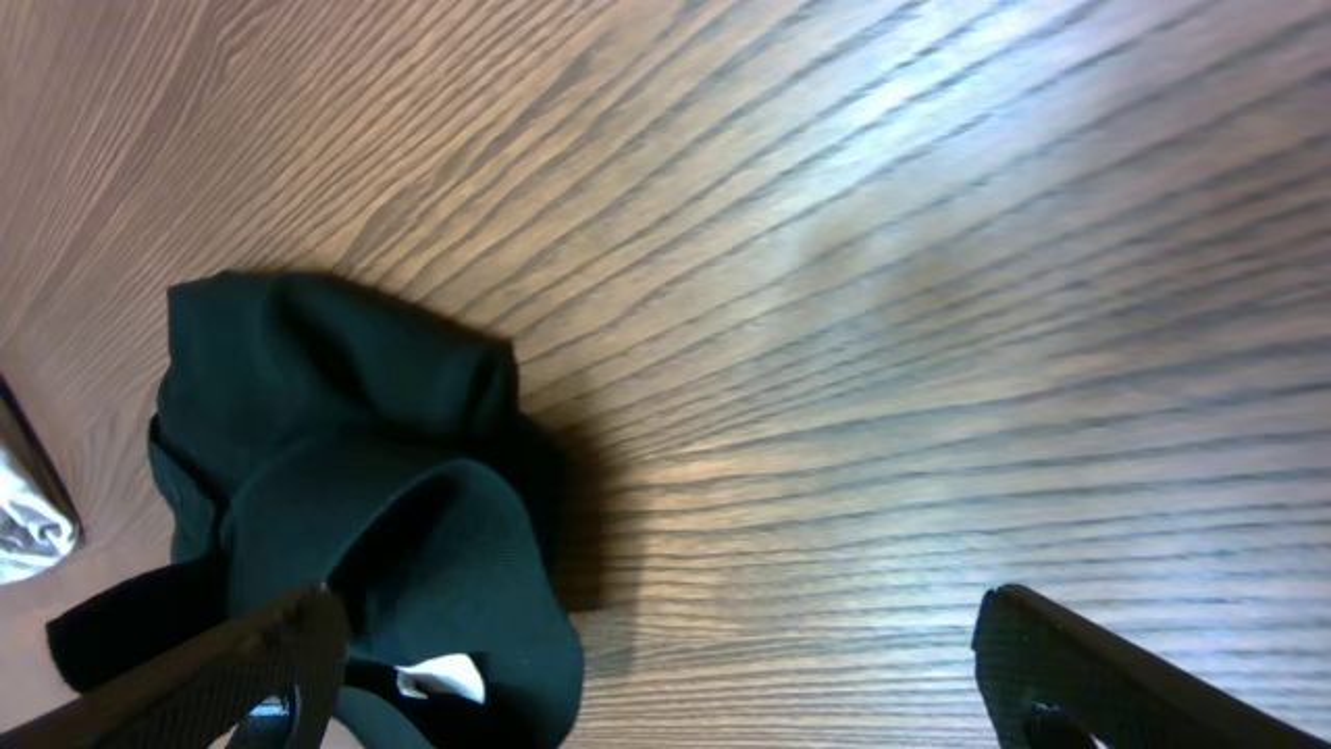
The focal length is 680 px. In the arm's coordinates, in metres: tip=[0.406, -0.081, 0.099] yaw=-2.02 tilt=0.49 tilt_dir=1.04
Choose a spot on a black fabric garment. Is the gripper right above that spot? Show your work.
Black fabric garment: at (348, 375)
Going straight down, the gripper lands at: (849, 369)
Offset right in the picture ≈ -0.190 m
Offset up in the picture ≈ -0.035 m
Picture right, in the arm's axes = (cos(yaw), sin(yaw)) = (cos(-2.02), sin(-2.02)) = (-0.434, -0.901)
Picture up, in the arm's axes = (-sin(yaw), cos(yaw)) = (0.901, -0.434)
Move = offset right × picture right + offset up × picture up = -0.190 × (-0.434, -0.901) + (-0.035) × (0.901, -0.434) = (0.051, 0.186) m
Goal = tip + move = (0.406, -0.081) + (0.051, 0.186) = (0.457, 0.105) m
Distance to move = √(0.051² + 0.186²) = 0.193 m
Lined up (within 0.02 m)? 0.193 ≥ 0.02, so no
